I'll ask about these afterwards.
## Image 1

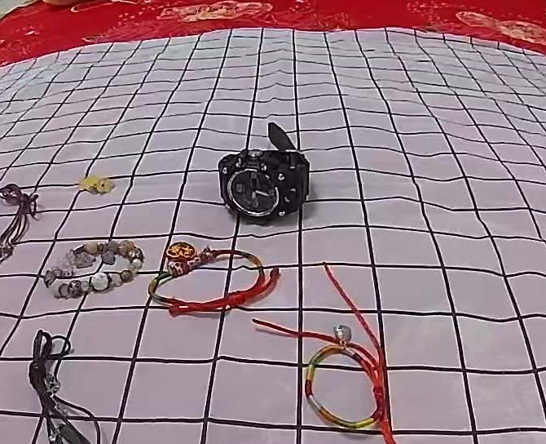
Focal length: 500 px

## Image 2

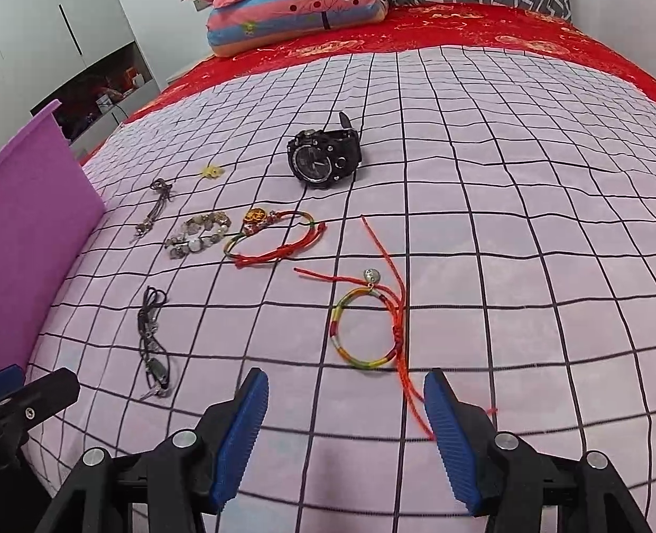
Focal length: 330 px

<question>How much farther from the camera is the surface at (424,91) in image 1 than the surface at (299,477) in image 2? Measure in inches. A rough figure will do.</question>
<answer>17 inches</answer>
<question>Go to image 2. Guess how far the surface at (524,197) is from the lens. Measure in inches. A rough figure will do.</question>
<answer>About 9 inches</answer>
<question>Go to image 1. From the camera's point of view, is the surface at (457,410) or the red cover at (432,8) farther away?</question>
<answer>The red cover at (432,8)</answer>
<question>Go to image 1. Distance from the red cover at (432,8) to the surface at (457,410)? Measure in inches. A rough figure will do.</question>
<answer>About 37 inches</answer>
